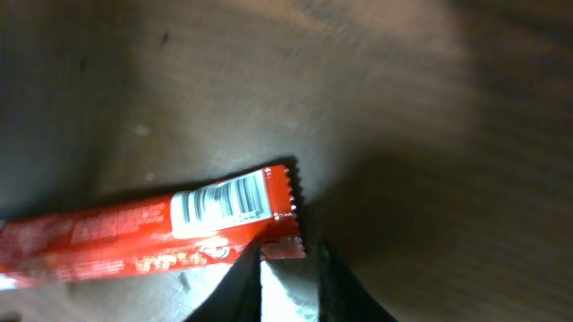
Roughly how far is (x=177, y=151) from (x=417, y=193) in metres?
0.084

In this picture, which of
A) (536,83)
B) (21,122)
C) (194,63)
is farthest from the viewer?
(21,122)

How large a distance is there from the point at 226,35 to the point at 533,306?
128mm

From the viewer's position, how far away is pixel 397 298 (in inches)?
3.65

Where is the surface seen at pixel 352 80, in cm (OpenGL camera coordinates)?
(2.2, 2.5, -9.2)

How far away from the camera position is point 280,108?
0.098 metres

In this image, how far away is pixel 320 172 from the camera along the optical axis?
96 mm

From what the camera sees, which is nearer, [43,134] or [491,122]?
[491,122]

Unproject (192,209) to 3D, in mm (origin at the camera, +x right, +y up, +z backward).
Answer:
(-32, -17, -101)

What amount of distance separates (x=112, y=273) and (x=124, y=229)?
19mm

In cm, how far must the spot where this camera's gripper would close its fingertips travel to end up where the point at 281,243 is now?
0.7

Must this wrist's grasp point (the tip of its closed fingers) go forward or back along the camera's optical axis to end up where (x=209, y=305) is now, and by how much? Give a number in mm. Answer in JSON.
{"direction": "back", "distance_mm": 37}

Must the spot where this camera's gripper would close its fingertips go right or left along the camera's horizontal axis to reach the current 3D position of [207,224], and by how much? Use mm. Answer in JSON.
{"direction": "left", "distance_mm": 26}

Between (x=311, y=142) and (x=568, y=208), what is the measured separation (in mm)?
75

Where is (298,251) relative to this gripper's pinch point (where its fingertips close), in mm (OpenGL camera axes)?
(5, 4, -3)

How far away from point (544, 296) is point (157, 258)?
12.3 cm

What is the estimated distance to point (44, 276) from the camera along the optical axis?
0.117 m

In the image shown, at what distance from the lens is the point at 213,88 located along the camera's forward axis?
10.3 cm

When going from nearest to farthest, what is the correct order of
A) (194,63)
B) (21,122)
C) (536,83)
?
1. (536,83)
2. (194,63)
3. (21,122)

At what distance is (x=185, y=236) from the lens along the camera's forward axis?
101 millimetres

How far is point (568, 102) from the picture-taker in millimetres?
79

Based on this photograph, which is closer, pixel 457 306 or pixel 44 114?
pixel 457 306

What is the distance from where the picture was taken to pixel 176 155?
0.108 m

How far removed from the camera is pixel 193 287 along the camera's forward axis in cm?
11.0

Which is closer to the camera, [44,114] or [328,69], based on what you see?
[328,69]

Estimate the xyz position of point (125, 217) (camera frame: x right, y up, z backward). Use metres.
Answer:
(-0.059, -0.022, -0.108)

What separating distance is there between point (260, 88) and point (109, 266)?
87mm
